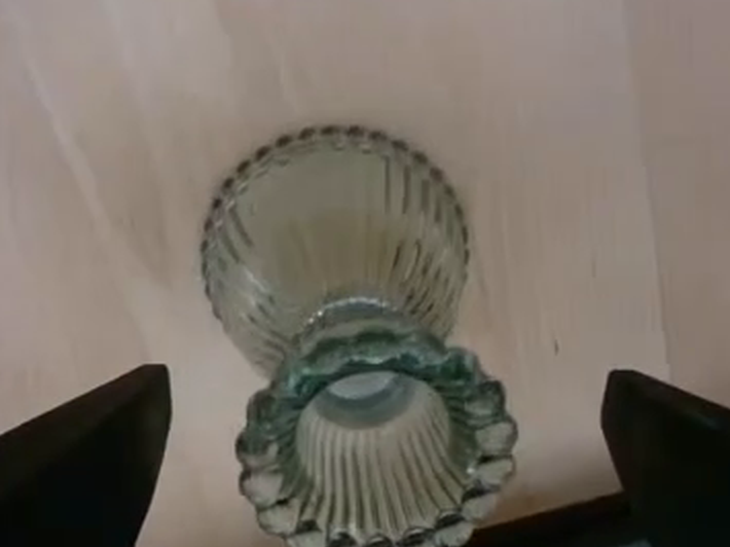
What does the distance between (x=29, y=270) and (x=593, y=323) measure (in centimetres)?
15.3

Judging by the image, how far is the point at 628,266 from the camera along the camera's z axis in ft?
0.611

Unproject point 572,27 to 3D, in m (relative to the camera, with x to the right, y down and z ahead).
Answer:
(0.050, -0.059, 0.164)

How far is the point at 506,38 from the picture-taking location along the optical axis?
163mm

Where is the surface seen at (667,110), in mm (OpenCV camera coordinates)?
(76, -41, 173)

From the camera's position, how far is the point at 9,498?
61 millimetres

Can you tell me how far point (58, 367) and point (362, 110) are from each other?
107 millimetres

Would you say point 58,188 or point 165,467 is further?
point 165,467

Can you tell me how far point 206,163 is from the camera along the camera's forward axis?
0.163m

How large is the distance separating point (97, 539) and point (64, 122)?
0.111m

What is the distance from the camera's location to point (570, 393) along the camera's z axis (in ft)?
0.649

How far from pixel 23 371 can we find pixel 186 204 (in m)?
0.066

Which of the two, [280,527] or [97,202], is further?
[97,202]

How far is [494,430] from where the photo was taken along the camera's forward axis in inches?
3.64

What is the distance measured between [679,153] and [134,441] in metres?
0.153

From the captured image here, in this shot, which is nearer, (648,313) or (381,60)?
(381,60)

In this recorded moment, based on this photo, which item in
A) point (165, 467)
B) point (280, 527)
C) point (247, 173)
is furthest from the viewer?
point (165, 467)

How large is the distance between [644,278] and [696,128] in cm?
4.1

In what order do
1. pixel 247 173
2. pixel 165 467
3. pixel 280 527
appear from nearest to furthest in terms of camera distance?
pixel 280 527
pixel 247 173
pixel 165 467

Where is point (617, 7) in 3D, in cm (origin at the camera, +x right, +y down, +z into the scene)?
(6.0, -6.4, 16.3)

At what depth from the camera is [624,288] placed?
188mm

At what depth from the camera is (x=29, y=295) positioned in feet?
0.554

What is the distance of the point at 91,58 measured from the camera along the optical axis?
15.2 cm
